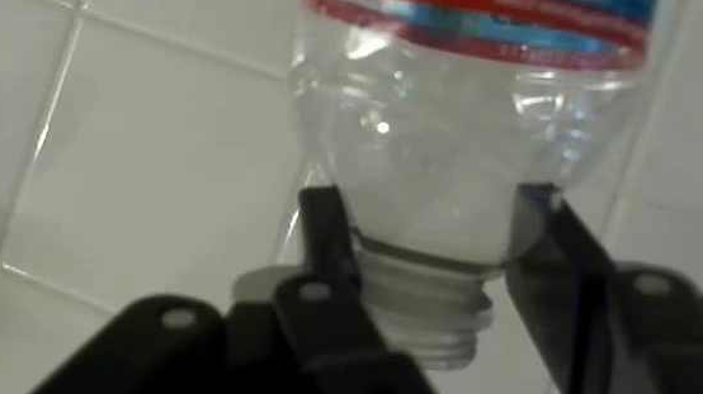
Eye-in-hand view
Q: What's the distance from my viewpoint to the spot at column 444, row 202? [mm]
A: 150
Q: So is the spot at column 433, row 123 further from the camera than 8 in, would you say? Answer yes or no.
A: No
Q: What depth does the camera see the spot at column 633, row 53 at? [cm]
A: 14.6
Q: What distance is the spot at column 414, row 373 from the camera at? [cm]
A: 10.2
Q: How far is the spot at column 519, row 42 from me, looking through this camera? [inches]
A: 5.4
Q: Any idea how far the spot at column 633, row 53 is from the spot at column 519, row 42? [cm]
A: 2.0
